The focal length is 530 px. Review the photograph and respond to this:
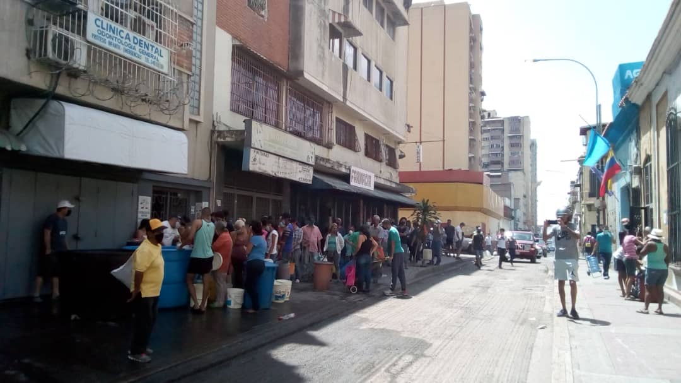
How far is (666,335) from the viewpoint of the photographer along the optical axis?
8133 millimetres

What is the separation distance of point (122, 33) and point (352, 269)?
698 centimetres

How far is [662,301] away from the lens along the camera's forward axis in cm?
1014

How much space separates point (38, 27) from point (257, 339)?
5979mm

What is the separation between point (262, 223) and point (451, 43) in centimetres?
4551

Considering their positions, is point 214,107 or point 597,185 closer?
point 214,107

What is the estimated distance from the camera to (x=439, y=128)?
172 ft

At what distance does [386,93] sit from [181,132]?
17.0 m

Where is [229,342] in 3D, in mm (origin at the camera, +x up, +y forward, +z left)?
(-2044, 7184, 1501)

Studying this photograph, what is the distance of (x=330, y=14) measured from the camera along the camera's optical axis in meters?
19.7

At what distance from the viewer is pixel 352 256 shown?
1377 cm

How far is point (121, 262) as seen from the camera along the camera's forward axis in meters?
7.79

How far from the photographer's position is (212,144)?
44.6ft

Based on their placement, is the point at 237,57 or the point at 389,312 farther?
the point at 237,57

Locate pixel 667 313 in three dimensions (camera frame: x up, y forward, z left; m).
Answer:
(-2.36, 10.25, -6.33)

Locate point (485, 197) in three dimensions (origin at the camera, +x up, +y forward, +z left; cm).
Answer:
(-48, 4494, -1228)

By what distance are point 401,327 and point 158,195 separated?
6.69 m

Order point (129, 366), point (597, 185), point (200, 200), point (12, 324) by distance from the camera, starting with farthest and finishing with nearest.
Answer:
point (597, 185)
point (200, 200)
point (12, 324)
point (129, 366)

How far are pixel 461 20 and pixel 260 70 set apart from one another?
41478mm

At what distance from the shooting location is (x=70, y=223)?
1001cm

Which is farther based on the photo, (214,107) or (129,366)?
(214,107)

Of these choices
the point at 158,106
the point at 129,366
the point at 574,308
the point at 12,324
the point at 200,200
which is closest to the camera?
the point at 129,366

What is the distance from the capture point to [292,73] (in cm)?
1719
